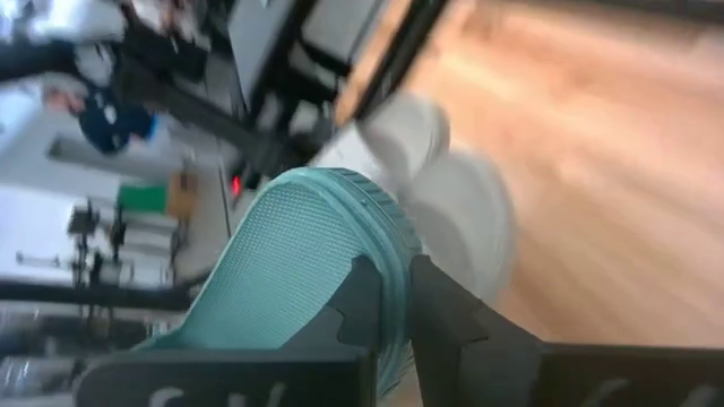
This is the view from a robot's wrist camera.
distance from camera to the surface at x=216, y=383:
3.5 cm
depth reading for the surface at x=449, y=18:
55.0 cm
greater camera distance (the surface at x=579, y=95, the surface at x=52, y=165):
The surface at x=52, y=165
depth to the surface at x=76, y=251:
490.1 cm
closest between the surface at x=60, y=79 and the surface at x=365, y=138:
The surface at x=365, y=138
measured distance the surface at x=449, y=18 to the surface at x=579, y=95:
26.9 cm
